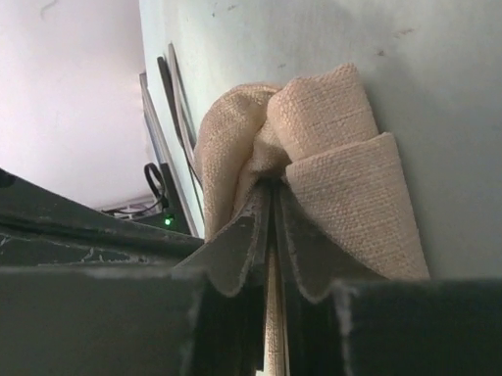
The gap between the jaw tips and the fabric at (295, 130) is about 47 millimeters.
